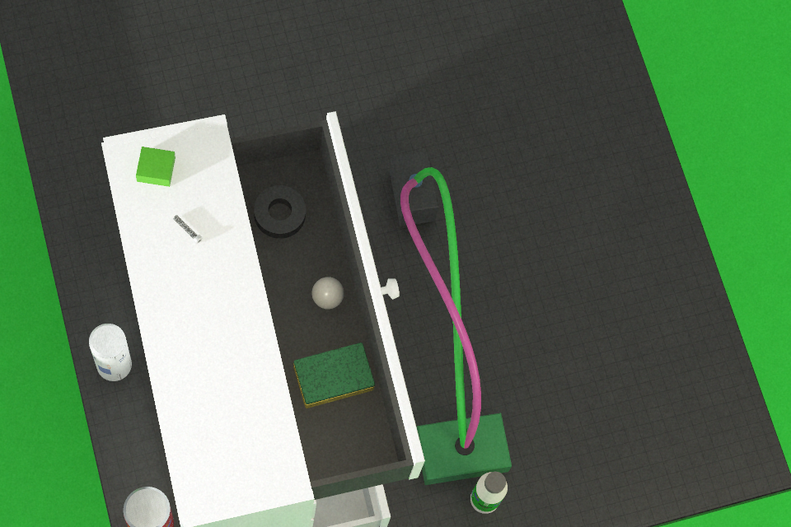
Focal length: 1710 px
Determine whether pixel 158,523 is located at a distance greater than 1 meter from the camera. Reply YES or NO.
YES
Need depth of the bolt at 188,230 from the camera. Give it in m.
2.18 meters
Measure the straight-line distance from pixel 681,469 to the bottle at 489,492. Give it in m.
0.34 meters
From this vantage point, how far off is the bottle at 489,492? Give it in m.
2.48 meters
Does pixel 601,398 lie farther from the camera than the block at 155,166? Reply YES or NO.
YES
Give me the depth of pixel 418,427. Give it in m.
2.57 meters
